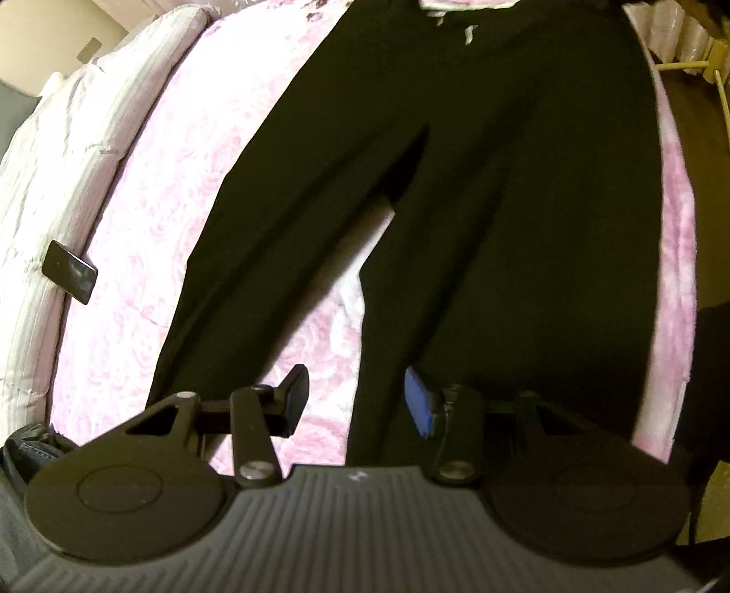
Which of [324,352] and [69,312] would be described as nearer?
[324,352]

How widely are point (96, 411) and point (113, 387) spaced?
0.082 m

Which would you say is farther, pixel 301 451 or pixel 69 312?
pixel 69 312

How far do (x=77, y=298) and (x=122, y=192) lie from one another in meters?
0.226

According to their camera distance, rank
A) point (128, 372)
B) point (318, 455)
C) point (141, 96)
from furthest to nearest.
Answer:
point (141, 96)
point (128, 372)
point (318, 455)

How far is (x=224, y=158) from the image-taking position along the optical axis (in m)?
0.433

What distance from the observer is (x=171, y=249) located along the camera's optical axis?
1.386 feet

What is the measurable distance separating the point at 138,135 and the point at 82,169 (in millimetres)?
150

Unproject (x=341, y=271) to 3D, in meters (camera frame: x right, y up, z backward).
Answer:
(-0.021, 0.027, -0.306)

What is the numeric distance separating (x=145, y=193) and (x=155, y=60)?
395 millimetres

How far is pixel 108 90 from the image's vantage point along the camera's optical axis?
55.3 cm

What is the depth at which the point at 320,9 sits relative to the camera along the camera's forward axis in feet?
1.555

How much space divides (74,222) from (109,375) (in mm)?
346

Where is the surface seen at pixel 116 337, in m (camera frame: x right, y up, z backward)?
(-0.387, -0.055, -0.432)

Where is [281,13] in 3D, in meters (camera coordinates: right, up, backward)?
(-0.176, 0.607, -0.520)

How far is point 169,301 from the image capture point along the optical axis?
0.399 m

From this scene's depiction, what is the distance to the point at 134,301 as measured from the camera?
0.431m

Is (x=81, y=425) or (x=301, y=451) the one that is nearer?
(x=301, y=451)

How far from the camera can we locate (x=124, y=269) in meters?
0.460

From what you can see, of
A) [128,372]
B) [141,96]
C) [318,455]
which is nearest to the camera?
[318,455]

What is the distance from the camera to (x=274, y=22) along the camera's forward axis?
20.37 inches

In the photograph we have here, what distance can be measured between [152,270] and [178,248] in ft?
0.200

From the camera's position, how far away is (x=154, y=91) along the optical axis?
22.51 inches
